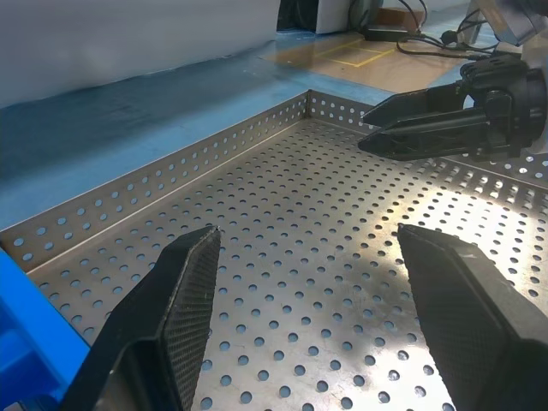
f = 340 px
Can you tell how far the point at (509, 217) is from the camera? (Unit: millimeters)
296 mm, roughly.

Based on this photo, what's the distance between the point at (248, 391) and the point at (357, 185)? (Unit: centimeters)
Somewhere around 22.6 cm.

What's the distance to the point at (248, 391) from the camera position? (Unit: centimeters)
It's about 17.7 cm away.

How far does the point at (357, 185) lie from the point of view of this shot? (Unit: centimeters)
About 33.9 cm from the camera.

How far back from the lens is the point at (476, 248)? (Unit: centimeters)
Somewhere near 7.7 cm.

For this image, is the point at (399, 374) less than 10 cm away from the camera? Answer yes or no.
no

